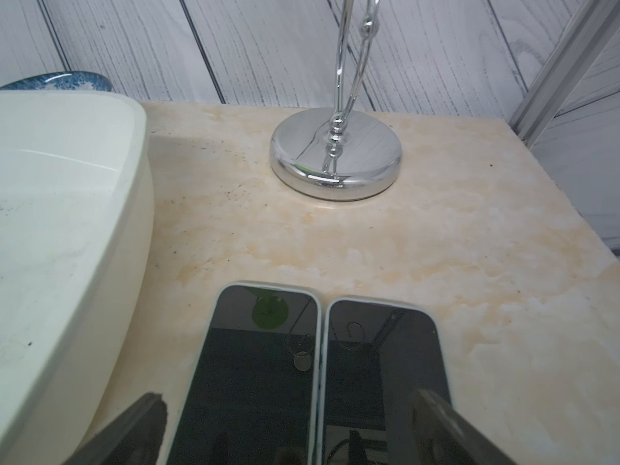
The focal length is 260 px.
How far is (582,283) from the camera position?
0.703 feet

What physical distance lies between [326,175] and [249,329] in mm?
146

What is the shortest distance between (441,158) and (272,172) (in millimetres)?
189

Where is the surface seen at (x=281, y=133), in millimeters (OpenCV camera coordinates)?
(-32, -99, 284)

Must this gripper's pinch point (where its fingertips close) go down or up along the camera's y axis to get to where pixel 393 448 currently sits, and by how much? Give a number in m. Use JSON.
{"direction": "down", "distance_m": 0.045}

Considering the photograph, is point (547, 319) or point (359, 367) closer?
point (359, 367)

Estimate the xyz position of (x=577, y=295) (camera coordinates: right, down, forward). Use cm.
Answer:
(19.5, 4.4, 20.7)

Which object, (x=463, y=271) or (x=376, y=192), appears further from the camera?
(x=376, y=192)

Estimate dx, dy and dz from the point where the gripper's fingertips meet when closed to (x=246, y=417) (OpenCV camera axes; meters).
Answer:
(-0.025, 0.034, 0.034)

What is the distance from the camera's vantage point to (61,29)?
33.8 cm

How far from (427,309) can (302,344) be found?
9.4 cm

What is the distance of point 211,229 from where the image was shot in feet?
0.698

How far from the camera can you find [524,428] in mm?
148

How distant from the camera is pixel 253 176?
0.261m

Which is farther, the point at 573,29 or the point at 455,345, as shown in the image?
the point at 573,29

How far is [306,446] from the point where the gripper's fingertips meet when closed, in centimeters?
5.3

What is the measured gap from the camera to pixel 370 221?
23.6 cm

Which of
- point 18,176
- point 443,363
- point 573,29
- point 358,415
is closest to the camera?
point 358,415

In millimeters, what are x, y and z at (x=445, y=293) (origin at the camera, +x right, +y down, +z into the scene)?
(97, 42, 197)

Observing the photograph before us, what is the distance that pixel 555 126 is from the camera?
14.16 inches

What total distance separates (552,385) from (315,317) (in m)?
0.145

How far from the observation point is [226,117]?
0.330m

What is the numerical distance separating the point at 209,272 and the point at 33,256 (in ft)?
0.435

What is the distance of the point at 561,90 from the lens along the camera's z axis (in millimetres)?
353

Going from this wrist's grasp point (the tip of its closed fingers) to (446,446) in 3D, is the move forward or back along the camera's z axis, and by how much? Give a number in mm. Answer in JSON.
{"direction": "back", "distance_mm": 18}

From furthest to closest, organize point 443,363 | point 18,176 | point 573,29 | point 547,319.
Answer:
point 573,29 > point 18,176 > point 547,319 > point 443,363

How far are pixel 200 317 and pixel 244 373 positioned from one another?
0.158ft
